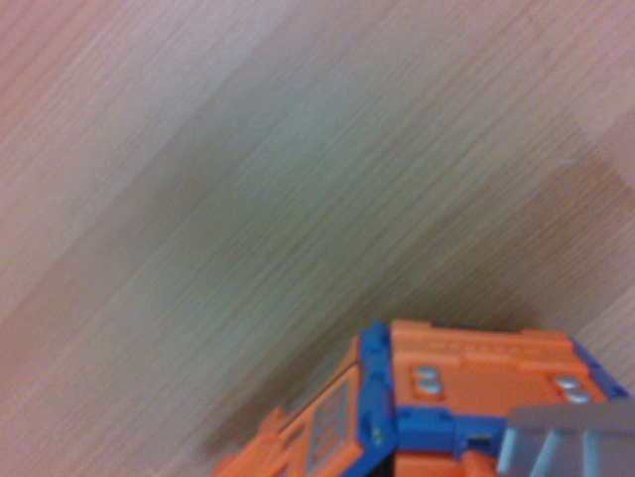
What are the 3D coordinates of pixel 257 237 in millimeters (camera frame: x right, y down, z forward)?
(-14, 1, 135)

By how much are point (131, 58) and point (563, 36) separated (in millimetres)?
90

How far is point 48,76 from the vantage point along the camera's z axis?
5.06 inches

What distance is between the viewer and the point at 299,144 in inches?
5.15

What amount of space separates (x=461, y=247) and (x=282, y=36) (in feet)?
0.197

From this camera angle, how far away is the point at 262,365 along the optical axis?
14.1 centimetres

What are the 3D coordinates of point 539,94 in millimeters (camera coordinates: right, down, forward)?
(46, -29, 128)

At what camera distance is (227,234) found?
0.135m

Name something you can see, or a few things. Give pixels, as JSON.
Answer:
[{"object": "car", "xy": [437, 402]}]

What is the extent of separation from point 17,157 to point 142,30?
39 mm

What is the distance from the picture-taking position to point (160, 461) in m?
0.146

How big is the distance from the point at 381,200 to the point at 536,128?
0.118 feet

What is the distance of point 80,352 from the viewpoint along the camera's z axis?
0.462 ft

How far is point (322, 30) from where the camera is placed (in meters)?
0.126

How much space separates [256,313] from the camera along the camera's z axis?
0.138 meters
